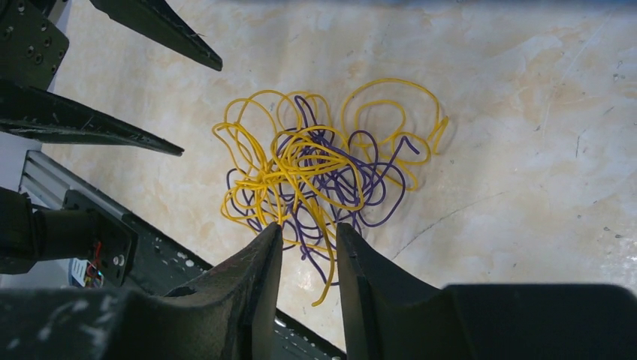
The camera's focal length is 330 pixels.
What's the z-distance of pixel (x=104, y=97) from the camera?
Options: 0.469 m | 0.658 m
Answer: 0.469 m
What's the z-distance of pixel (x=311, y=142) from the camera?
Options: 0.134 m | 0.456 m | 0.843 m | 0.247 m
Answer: 0.247 m
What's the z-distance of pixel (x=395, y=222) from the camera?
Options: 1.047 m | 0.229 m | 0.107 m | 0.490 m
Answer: 0.229 m
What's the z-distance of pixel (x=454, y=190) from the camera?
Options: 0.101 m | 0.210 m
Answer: 0.210 m
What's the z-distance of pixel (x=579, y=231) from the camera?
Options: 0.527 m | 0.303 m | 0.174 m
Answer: 0.174 m
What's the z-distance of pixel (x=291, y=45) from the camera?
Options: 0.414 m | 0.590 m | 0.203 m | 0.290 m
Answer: 0.290 m
